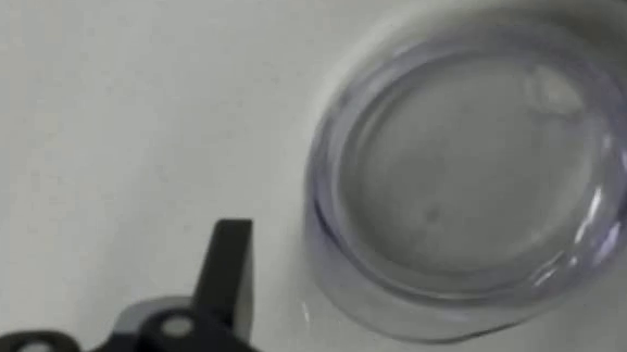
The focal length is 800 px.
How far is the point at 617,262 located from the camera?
0.210 m

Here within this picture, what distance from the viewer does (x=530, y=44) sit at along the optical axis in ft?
0.594

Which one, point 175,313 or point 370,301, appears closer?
point 175,313

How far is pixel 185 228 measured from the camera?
7.80 inches

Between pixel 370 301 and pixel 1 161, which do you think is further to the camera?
pixel 370 301

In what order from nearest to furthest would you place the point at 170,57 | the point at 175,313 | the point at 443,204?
the point at 175,313 → the point at 170,57 → the point at 443,204

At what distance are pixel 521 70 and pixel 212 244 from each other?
8.5 cm

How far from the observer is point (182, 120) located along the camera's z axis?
18.5cm

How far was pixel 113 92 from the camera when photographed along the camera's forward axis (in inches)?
7.13

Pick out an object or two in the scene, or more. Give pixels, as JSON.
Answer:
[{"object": "clear lid", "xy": [474, 167]}]

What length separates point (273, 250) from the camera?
203 mm

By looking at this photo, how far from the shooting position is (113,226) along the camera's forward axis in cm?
19.7

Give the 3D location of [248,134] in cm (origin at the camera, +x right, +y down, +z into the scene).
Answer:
(-1.5, -1.0, 18.7)

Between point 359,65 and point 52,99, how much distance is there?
2.76 inches

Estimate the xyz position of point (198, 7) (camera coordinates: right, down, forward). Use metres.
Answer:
(-0.025, -0.037, 0.173)

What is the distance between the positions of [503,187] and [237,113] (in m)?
0.068

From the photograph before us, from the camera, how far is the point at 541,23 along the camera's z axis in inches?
7.05

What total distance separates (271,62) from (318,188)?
0.034 meters
